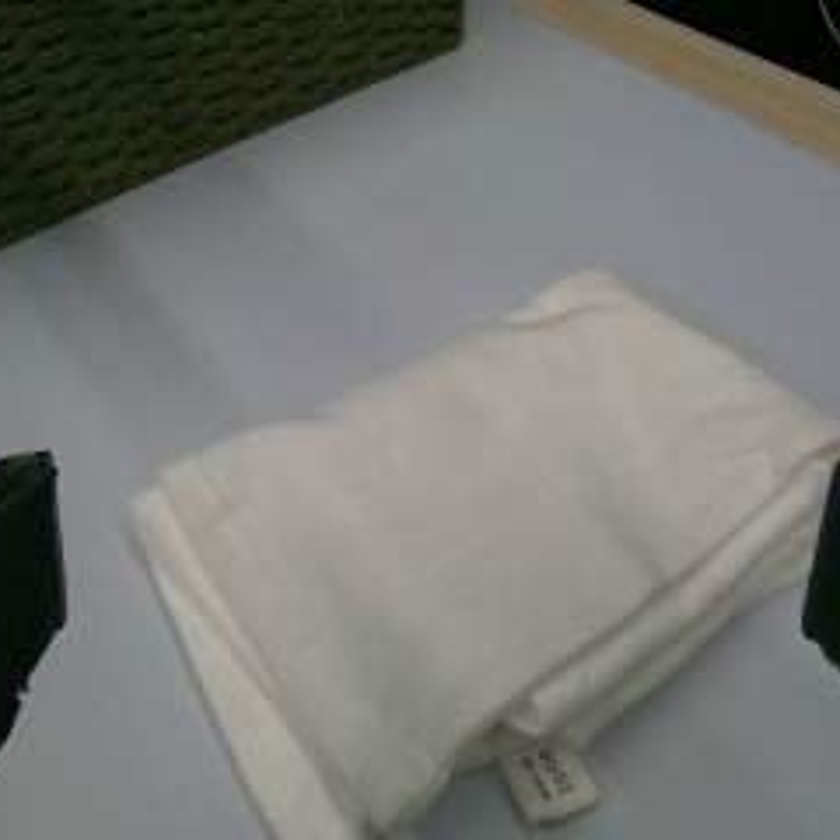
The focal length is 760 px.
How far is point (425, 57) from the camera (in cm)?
45.1
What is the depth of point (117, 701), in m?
0.234
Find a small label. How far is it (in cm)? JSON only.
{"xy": [544, 782], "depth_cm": 20.9}
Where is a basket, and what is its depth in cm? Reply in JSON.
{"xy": [50, 106], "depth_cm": 34.4}
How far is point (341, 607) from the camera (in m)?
0.226
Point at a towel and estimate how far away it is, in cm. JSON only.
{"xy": [491, 526], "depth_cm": 23.5}
